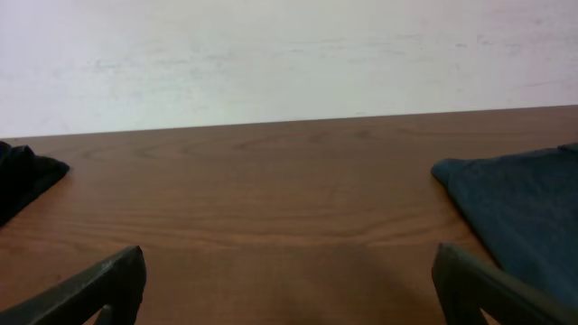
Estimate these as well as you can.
Question: By how much, and which way, is the blue cloth at (x=512, y=190) off to the side of the gripper?
Answer: 0.258 m to the right.

Question: How far forward until the jaws are level with the blue cloth at (x=512, y=190)?
Answer: ~0.219 m.

